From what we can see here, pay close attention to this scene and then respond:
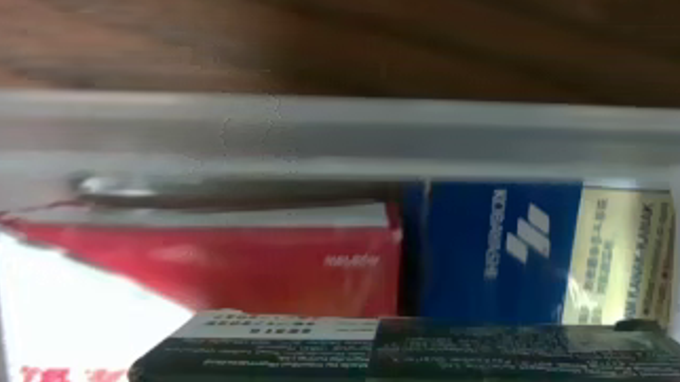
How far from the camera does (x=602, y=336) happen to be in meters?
0.079

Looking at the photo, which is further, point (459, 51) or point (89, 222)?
point (459, 51)

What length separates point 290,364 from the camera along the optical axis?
72mm

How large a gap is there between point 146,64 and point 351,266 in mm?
65

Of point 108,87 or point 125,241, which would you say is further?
point 108,87

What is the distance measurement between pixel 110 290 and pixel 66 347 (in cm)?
1.3

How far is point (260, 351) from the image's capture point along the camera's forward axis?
0.249ft

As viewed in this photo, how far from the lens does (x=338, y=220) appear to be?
12.6cm

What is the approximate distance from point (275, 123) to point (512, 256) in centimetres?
5.8

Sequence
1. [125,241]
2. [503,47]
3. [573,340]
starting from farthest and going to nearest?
1. [503,47]
2. [125,241]
3. [573,340]

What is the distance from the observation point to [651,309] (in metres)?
0.126

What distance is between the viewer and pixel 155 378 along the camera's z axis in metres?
0.071

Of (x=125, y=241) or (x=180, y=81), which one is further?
(x=180, y=81)

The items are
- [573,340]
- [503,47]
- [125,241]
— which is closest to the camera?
[573,340]

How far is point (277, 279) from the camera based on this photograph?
0.401 ft

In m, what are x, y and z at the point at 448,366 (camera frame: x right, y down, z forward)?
(0.011, 0.018, 0.070)

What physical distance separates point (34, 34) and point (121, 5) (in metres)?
0.019

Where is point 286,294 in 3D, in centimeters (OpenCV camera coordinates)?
(-0.9, 1.8, 12.2)

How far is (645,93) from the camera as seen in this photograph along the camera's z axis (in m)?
0.152

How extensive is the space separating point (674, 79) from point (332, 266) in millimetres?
92

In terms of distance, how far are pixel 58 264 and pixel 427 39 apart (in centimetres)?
8.5

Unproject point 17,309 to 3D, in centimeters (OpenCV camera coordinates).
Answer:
(-5.4, 2.0, 12.1)

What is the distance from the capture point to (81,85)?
153mm
